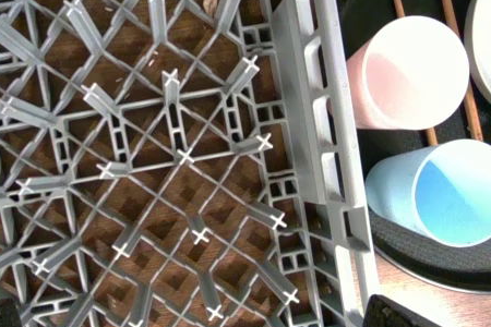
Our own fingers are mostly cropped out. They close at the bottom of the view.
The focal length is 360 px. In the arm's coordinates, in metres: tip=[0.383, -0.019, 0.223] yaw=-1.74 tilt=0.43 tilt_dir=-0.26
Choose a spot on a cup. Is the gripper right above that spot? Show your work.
Cup: pixel (440, 186)
Going straight down, the gripper lands at: (182, 221)
Gap right in the image ≈ 0.217 m
Gap up in the image ≈ 0.035 m
Image right, in the arm's axes = (cos(yaw), sin(yaw)) = (cos(-1.74), sin(-1.74)) = (-0.168, -0.986)
Image up, in the arm's axes = (-sin(yaw), cos(yaw)) = (0.986, -0.168)
Move = gap right × image right + gap up × image up = 0.217 × (-0.168, -0.986) + 0.035 × (0.986, -0.168) = (-0.002, -0.220) m
Target = tip + move = (0.383, -0.019) + (-0.002, -0.220) = (0.381, -0.239) m
Length of the move = √((-0.002)² + (-0.220)²) = 0.220 m
Lined up (within 0.02 m)? 0.220 ≥ 0.02, so no
